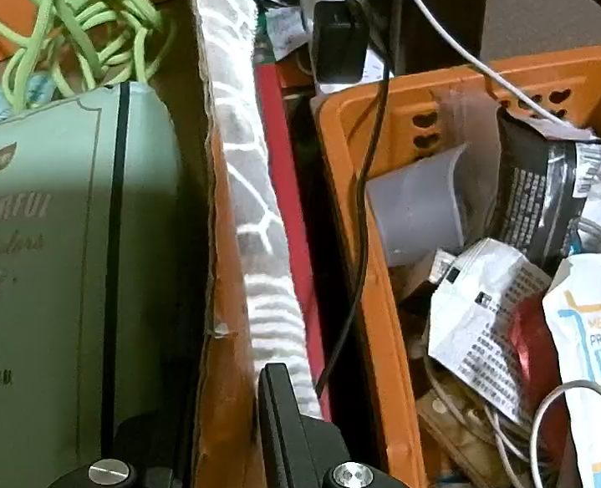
Let me know the depth of the spot at pixel (595,289). Use mm. Leave out the unit.
Answer: 228
Let me know the depth of the spot at pixel (540,251). Use mm. Leave out the unit.
Answer: 259
Let me know the depth of the spot at pixel (425,33). Use mm. Leave out the unit.
Answer: 406
Let me know the depth of the spot at pixel (146,236). Use mm. Leave out the unit.
Answer: 120
Let me know the depth of the spot at pixel (600,226). Use mm. Leave out the unit.
Answer: 282
